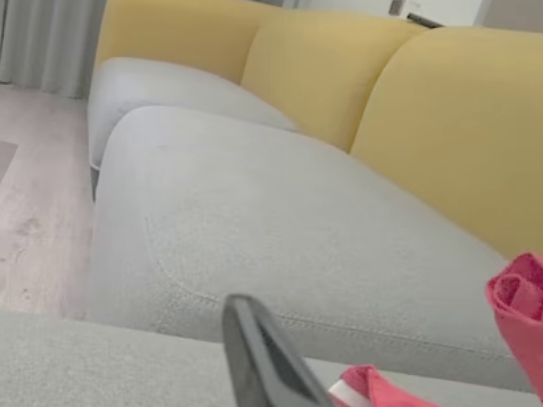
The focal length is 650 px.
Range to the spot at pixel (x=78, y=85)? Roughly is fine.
~353 cm
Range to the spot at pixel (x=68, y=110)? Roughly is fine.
~309 cm
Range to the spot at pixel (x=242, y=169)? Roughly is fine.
~103 cm
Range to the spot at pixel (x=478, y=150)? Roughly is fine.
~127 cm
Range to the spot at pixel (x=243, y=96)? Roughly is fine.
~220 cm
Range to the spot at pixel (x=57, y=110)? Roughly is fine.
~303 cm
